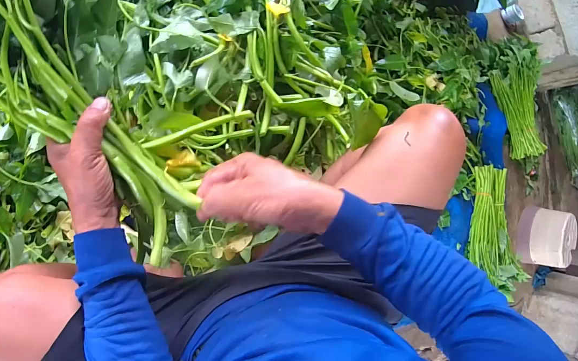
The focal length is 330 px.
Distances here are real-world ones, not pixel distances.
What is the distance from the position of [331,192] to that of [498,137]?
3.635 ft

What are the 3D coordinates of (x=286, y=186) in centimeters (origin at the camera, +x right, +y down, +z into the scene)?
(-0.2, 0.6, 32.7)

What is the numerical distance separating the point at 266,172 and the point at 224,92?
27.5cm

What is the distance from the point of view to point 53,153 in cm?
29.7

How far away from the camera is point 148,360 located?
29.1cm

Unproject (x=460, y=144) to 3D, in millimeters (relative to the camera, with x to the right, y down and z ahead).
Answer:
(262, -61, 455)

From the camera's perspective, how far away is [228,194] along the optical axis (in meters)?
0.328

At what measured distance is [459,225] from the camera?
98.9cm

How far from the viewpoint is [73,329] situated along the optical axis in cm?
28.8

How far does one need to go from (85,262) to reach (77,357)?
117 millimetres

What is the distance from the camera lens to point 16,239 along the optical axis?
43.9 cm

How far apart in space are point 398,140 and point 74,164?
1.366 feet

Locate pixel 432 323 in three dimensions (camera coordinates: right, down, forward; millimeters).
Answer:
(167, 153, 323)

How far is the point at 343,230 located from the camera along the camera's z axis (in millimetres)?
339

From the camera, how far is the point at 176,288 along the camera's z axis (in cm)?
42.0

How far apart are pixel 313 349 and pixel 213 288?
19.1 cm

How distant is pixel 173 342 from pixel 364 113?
0.404 meters

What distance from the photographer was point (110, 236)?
0.325 metres
